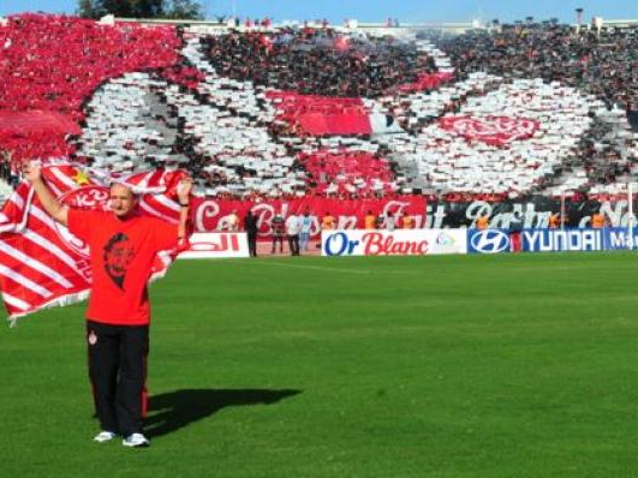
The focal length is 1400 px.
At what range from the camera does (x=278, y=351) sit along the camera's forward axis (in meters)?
17.6

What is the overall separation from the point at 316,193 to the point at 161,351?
5218cm

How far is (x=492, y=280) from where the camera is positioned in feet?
111

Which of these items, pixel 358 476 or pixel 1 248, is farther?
pixel 1 248

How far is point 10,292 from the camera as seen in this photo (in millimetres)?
12268

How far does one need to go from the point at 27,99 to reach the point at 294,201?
1769 centimetres

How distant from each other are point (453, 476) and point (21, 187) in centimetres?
486

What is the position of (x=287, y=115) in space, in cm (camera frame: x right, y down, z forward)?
(-173, -684, 7775)

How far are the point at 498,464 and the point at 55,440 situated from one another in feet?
11.4

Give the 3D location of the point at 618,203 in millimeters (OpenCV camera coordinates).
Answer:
(13696, -1623, 64155)

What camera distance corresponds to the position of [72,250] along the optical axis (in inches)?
485

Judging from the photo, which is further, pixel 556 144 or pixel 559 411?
pixel 556 144

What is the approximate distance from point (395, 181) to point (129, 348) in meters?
61.9

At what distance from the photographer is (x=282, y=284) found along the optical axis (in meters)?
33.4

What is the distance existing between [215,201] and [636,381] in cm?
4861

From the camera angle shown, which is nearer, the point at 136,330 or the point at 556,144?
the point at 136,330

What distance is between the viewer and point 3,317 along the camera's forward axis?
23.0 metres

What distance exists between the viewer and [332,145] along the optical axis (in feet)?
248

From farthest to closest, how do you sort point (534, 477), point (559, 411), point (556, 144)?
point (556, 144) > point (559, 411) > point (534, 477)

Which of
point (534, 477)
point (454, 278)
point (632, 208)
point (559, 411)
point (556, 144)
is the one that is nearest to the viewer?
point (534, 477)

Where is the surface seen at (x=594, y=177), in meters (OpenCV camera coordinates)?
(14.47, -3.26, 73.72)

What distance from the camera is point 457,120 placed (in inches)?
3118

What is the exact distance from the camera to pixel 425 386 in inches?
546
